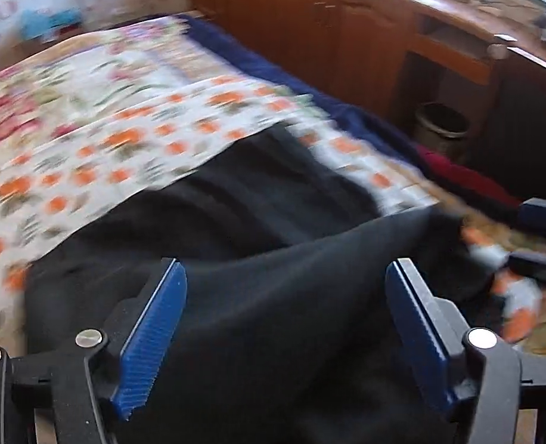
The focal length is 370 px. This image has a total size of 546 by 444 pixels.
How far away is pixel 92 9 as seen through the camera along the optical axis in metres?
1.570

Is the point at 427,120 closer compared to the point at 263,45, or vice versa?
the point at 427,120

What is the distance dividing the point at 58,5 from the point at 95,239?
6.219ft

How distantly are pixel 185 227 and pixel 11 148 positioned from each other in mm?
749

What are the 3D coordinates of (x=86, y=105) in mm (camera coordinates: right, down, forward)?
(-507, -298, 860)

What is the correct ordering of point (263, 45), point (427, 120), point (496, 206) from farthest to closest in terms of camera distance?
point (263, 45) → point (427, 120) → point (496, 206)

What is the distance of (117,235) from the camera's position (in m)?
0.271

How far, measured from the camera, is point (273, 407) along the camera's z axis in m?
0.187

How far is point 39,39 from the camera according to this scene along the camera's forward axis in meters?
1.370

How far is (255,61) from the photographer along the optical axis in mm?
1069

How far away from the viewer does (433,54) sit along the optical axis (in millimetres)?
1084

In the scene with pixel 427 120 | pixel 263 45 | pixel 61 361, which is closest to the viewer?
pixel 61 361

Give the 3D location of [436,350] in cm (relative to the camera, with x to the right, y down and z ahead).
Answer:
(3.6, 3.0, 7.3)

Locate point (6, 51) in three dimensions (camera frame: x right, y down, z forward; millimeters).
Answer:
(-1408, -826, 1383)

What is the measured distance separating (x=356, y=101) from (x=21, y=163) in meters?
1.367

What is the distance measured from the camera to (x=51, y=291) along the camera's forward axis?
8.78 inches

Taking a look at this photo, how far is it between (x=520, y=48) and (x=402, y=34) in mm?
720

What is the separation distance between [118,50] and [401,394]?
1279 mm

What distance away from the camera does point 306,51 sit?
1501 mm

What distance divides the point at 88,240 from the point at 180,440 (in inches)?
6.66

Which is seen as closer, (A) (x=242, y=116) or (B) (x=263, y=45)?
(A) (x=242, y=116)

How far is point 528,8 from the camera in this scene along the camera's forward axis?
3.132ft
